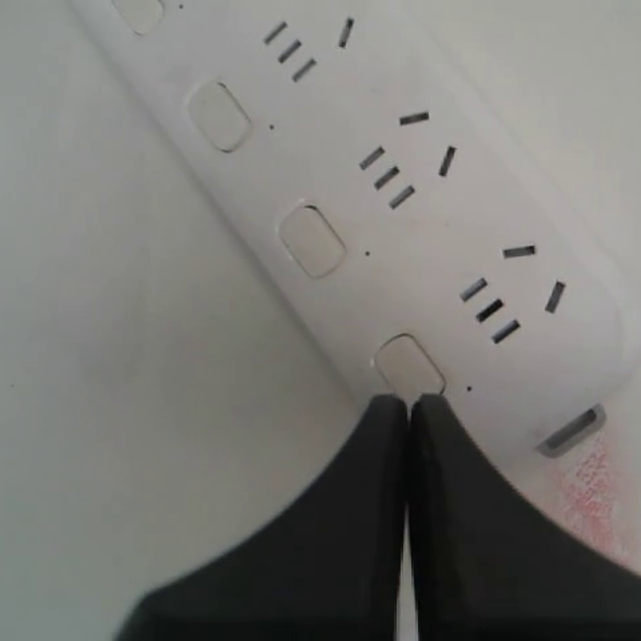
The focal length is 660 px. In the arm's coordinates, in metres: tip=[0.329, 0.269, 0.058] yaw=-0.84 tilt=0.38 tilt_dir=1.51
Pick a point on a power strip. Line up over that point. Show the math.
Power strip: pixel (434, 263)
Going straight down, the gripper lands at: (466, 393)
Error right in the image ≈ -0.006 m
Error up in the image ≈ 0.037 m
Image right, in the arm's axes = (cos(yaw), sin(yaw)) = (cos(-0.84), sin(-0.84)) = (0.667, -0.745)
Image up, in the arm's axes = (-sin(yaw), cos(yaw)) = (0.745, 0.667)
Move = error right × image right + error up × image up = -0.006 × (0.667, -0.745) + 0.037 × (0.745, 0.667) = (0.024, 0.029) m
New position = tip + move = (0.329, 0.269) + (0.024, 0.029) = (0.353, 0.298) m
Length of the move = √(0.024² + 0.029²) = 0.038 m
Already lined up (within 0.02 m)? 0.038 ≥ 0.02, so no
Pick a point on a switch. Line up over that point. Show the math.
Switch: pixel (218, 114)
Going straight down, the gripper lands at: (466, 393)
Error right in the image ≈ -0.065 m
Error up in the image ≈ 0.074 m
Image right, in the arm's axes = (cos(yaw), sin(yaw)) = (cos(-0.84), sin(-0.84)) = (0.667, -0.745)
Image up, in the arm's axes = (-sin(yaw), cos(yaw)) = (0.745, 0.667)
Move = error right × image right + error up × image up = -0.065 × (0.667, -0.745) + 0.074 × (0.745, 0.667) = (0.012, 0.098) m
New position = tip + move = (0.329, 0.269) + (0.012, 0.098) = (0.341, 0.367) m
Length of the move = √(0.012² + 0.098²) = 0.099 m
Already lined up (within 0.02 m)? 0.099 ≥ 0.02, so no
